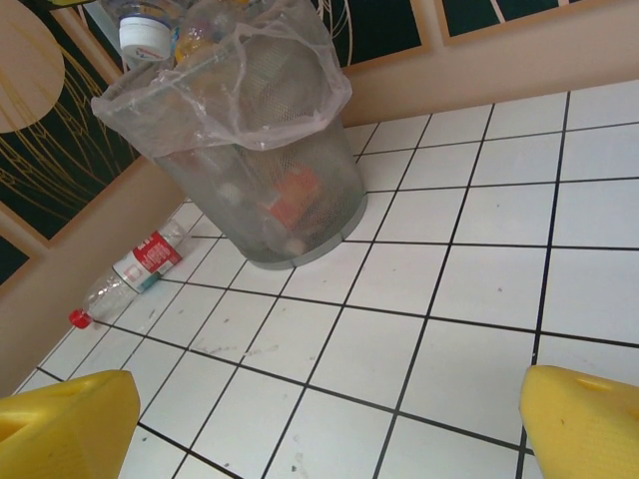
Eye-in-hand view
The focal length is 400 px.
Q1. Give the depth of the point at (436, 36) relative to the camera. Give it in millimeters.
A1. 586 mm

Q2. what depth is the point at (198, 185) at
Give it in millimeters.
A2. 447 mm

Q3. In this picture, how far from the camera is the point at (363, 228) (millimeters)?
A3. 536 mm

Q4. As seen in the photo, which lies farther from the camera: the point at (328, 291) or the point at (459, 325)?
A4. The point at (328, 291)

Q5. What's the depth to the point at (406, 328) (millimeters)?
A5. 397 mm

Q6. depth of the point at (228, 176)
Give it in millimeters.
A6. 431 mm

